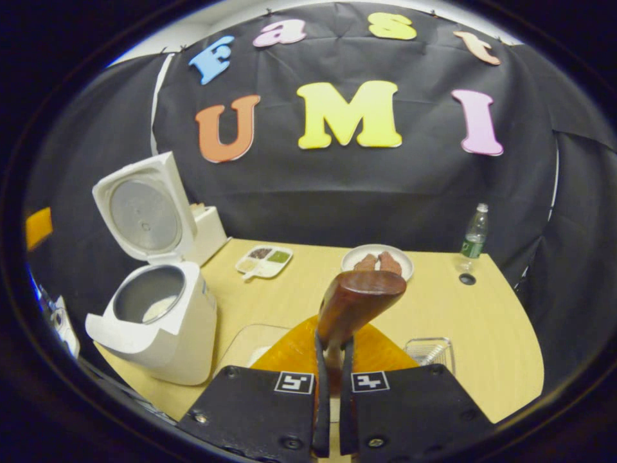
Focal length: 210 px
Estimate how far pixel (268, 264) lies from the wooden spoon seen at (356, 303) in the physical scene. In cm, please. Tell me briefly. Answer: About 54cm, straight-line.
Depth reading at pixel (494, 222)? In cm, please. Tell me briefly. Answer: Depth: 54cm.
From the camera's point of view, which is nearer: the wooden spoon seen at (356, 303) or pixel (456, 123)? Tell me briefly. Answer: The wooden spoon seen at (356, 303), it seems.
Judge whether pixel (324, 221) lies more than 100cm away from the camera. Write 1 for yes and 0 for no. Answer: 0
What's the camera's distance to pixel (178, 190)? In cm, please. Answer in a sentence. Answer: The depth is 30cm.
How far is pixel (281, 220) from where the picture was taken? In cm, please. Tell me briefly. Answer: Around 78cm.
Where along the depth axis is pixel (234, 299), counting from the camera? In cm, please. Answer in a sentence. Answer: Pixel (234, 299) sits about 47cm away.
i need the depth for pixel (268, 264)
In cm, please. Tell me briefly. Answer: Estimated at 59cm.
